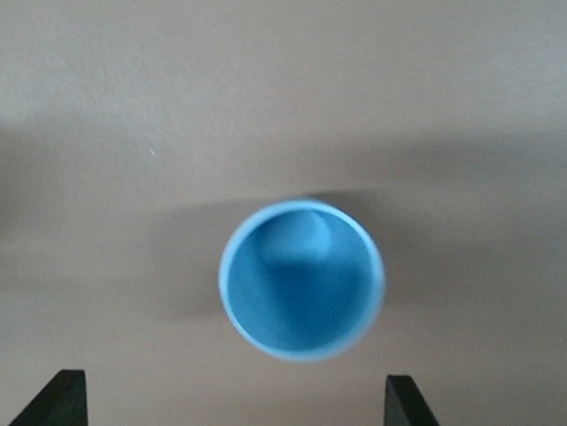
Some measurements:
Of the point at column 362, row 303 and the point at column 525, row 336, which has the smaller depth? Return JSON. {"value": "point at column 362, row 303"}
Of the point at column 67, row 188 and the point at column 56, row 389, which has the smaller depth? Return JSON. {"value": "point at column 56, row 389"}
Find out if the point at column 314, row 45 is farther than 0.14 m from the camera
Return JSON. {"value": true}
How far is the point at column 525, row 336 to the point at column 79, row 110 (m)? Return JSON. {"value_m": 0.344}
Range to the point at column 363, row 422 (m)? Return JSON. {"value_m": 0.369}
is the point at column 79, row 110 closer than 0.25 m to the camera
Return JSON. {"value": false}
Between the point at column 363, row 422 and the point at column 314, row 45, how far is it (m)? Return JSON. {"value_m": 0.266}
